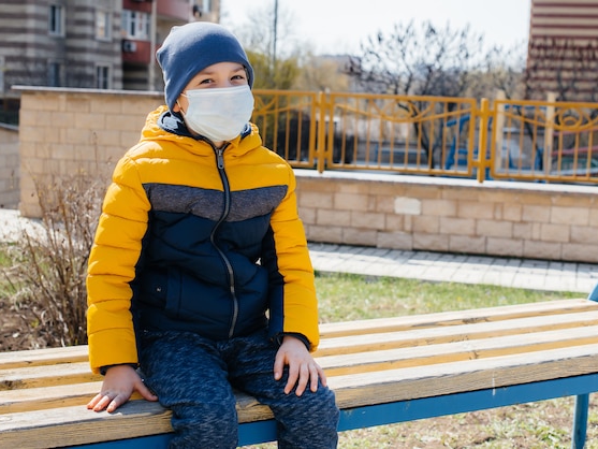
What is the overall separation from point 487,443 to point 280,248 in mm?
1714

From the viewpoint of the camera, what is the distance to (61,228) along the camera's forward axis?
4.95 m

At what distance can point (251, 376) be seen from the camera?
2466 millimetres

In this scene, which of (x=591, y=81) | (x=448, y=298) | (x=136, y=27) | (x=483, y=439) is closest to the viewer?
(x=483, y=439)

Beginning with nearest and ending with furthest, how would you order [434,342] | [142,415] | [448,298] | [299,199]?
[142,415] < [434,342] < [448,298] < [299,199]

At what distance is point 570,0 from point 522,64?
20.6ft

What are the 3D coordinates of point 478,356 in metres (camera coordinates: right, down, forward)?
(0.59, 0.43, 3.00)

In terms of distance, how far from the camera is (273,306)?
2.59 meters

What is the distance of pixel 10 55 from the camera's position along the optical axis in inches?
1272

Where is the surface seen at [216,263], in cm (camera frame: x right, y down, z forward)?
(-22, 11, 245)

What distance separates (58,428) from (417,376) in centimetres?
105

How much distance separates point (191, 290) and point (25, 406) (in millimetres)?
516

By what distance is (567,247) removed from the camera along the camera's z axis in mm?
8769

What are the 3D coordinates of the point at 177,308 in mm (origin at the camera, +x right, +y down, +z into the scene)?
(-329, 229, 2471)

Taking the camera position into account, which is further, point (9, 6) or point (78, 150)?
point (9, 6)

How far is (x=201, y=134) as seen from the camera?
2500mm

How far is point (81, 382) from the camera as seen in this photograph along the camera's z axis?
101 inches

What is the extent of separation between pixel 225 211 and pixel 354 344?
32.4 inches

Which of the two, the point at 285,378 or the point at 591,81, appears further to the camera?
the point at 591,81

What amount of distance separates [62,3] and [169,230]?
34199 mm

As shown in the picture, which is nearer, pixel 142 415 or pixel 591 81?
pixel 142 415

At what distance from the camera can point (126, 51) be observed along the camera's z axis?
37524 mm

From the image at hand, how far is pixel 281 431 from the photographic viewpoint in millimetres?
2389
